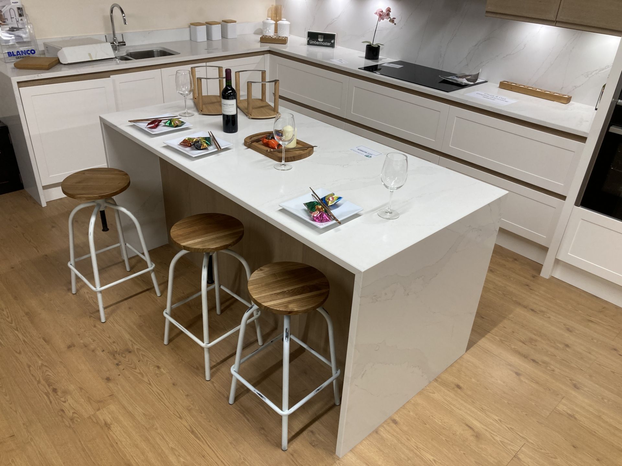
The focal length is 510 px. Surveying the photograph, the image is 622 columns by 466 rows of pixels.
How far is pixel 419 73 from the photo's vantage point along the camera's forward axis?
4168 millimetres

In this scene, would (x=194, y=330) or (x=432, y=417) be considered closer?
(x=432, y=417)

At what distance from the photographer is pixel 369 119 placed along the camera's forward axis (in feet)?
14.0

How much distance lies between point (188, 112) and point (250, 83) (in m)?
0.40

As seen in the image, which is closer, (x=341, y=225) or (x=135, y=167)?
(x=341, y=225)

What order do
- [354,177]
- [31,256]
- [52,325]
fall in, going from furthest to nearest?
[31,256] → [52,325] → [354,177]

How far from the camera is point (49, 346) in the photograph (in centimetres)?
255

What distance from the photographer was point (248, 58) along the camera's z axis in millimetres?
4770

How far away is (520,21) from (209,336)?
9.43 ft

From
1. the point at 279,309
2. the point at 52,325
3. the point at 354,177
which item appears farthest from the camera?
the point at 52,325

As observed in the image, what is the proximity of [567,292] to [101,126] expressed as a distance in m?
3.03

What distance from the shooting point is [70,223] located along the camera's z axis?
274 centimetres

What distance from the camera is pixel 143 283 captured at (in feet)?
10.1

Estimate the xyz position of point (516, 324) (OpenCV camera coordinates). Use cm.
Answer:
(118, 53, 291)

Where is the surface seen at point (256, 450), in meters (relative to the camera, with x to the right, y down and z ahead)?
(-0.22, 0.90, 2.08)

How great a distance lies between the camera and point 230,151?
8.11 feet

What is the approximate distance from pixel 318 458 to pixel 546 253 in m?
2.27

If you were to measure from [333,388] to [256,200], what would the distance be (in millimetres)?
998

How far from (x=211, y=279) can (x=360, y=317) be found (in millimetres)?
1550

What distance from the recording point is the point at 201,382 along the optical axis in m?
2.39

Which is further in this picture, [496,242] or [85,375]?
[496,242]

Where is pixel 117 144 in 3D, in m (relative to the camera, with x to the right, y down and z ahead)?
(-1.14, -0.52, 2.96)

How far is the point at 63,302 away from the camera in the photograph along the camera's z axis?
2861mm
